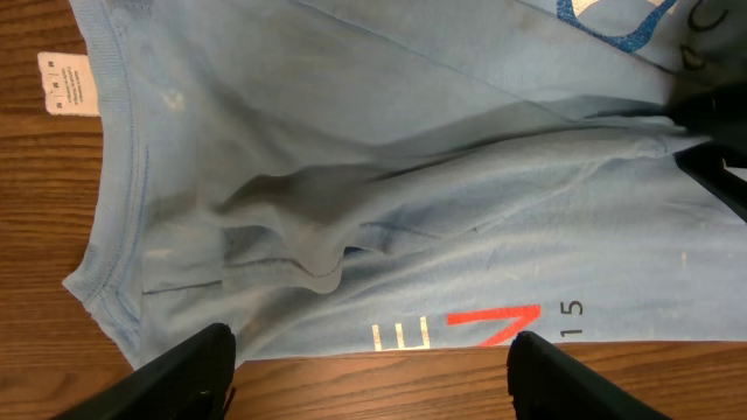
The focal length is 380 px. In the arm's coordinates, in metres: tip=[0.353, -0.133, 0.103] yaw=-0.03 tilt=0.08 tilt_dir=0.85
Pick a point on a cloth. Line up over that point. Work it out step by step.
Cloth: at (385, 190)
Going straight down, the gripper lands at: (362, 204)
Offset right in the picture ≈ 0.011 m
Offset up in the picture ≈ 0.007 m
Picture right, in the arm's axes = (cos(yaw), sin(yaw)) = (cos(-0.03), sin(-0.03)) = (1.000, -0.030)
Picture up, in the arm's axes = (-sin(yaw), cos(yaw)) = (0.030, 1.000)
Move = offset right × picture right + offset up × picture up = 0.011 × (1.000, -0.030) + 0.007 × (0.030, 1.000) = (0.011, 0.007) m
Goal = tip + move = (0.353, -0.133) + (0.011, 0.007) = (0.364, -0.126) m
Length of the move = √(0.011² + 0.007²) = 0.013 m
Lined up already (within 0.02 m)? 0.013 < 0.02, so yes
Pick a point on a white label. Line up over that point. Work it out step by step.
White label: at (68, 83)
Going straight down, the gripper lands at: (362, 204)
Offset right in the picture ≈ -0.133 m
Offset up in the picture ≈ 0.055 m
Picture right, in the arm's axes = (cos(yaw), sin(yaw)) = (cos(-0.03), sin(-0.03)) = (1.000, -0.030)
Picture up, in the arm's axes = (-sin(yaw), cos(yaw)) = (0.030, 1.000)
Move = offset right × picture right + offset up × picture up = -0.133 × (1.000, -0.030) + 0.055 × (0.030, 1.000) = (-0.131, 0.059) m
Goal = tip + move = (0.353, -0.133) + (-0.131, 0.059) = (0.222, -0.074) m
Length of the move = √((-0.131)² + 0.059²) = 0.144 m
Lined up already (within 0.02 m)? 0.144 ≥ 0.02, so no
